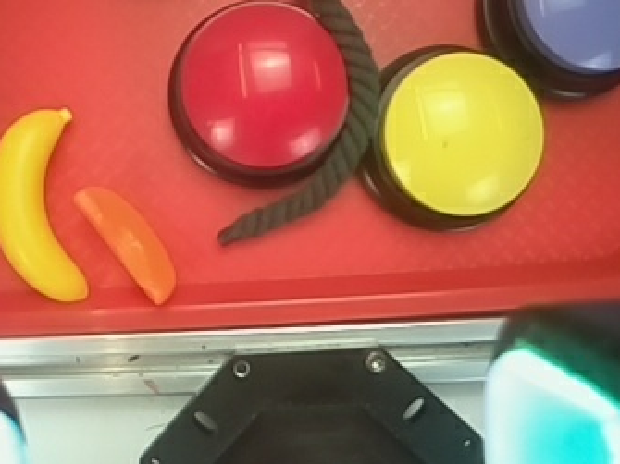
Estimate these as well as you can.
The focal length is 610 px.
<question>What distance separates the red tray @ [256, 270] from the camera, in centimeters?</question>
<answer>29.1 centimeters.</answer>
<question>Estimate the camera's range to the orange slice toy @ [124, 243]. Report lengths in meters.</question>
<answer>0.266 meters.</answer>
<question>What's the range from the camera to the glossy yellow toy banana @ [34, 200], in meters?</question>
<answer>0.261 meters.</answer>
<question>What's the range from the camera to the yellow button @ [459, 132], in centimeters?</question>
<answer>26.9 centimeters.</answer>
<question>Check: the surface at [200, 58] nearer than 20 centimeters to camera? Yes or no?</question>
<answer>No.</answer>
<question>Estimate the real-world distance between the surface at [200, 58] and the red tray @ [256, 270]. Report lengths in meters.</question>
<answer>0.102 meters.</answer>
